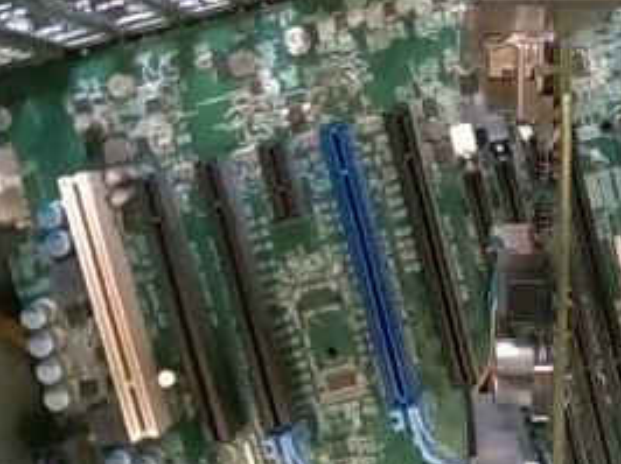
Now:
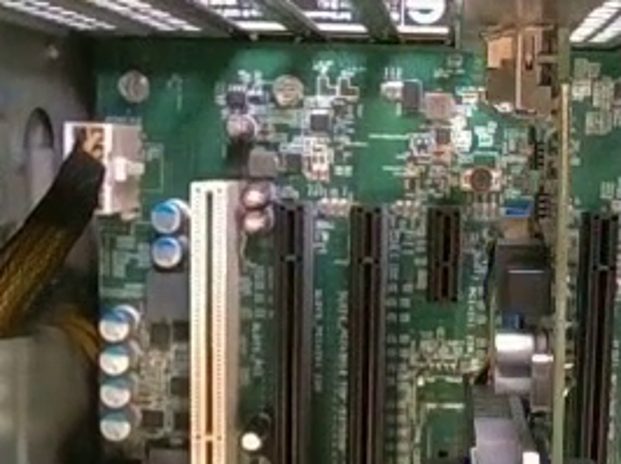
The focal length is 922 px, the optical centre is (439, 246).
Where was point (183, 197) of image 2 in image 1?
[59, 196]
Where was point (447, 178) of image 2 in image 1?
[269, 121]
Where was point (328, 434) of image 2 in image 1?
[234, 362]
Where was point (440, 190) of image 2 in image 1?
[266, 132]
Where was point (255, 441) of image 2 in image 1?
[170, 378]
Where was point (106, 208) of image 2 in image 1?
out of view
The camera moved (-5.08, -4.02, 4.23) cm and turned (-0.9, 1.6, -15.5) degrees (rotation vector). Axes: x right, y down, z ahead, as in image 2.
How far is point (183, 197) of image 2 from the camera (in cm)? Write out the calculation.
In image 1: (59, 196)
Lens distortion: small
Without the rotation = (59, 196) rotated by (0.9, -1.6, 15.5) degrees = (58, 76)
Shift in x = 58 - 183 = -125 px
Pixels from centre = 58 - 439 = -381 px
Depth = (focal length * move right - pixels from centre * move ahead) / shift = (922 * (-5.08) - (-381) * 4.23) / (-125) = (-4683.76 - (-1611.63)) / (-125) = -3072.13 / (-125) = 24.6 cm
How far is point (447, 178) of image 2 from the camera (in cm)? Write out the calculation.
In image 1: (269, 121)
Lens distortion: small
Without the rotation = (269, 121) rotated by (0.9, -1.6, 15.5) degrees = (284, 61)
Shift in x = 284 - 447 = -163 px
Pixels from centre = 284 - 439 = -155 px
Depth = (focal length * move right - pixels from centre * move ahead) / shift = (922 * (-5.08) - (-155) * 4.23) / (-163) = (-4683.76 - (-655.65)) / (-163) = -4028.11 / (-163) = 24.7 cm
